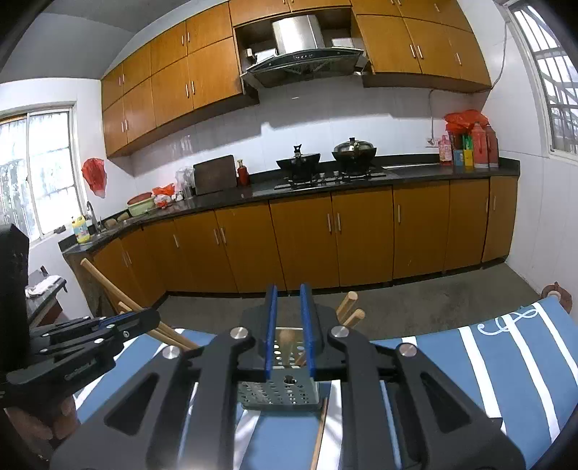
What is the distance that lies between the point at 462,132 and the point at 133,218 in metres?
2.96

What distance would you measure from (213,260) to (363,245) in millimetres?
1046

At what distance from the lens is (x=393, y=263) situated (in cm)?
136.3

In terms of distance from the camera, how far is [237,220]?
1402mm

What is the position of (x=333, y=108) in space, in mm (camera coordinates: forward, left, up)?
(1545, -368, 1017)

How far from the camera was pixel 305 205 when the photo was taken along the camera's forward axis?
1304 millimetres

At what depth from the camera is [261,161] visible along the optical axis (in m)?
1.79

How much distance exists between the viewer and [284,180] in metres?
1.63

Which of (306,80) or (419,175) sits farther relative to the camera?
(306,80)

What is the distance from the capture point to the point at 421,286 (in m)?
1.33

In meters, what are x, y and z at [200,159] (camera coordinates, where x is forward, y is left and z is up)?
(1.868, 0.815, 0.704)

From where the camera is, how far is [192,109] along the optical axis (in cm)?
135.7

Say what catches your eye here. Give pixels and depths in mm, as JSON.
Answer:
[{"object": "perforated holder", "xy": [278, 392], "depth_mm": 239}]

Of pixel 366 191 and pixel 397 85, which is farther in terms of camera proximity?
pixel 397 85

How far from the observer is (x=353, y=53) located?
1.00 metres

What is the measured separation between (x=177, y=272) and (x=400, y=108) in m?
2.29

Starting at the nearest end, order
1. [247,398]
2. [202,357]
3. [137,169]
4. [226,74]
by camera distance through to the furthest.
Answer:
[202,357] → [247,398] → [226,74] → [137,169]

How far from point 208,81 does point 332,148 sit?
110.7cm
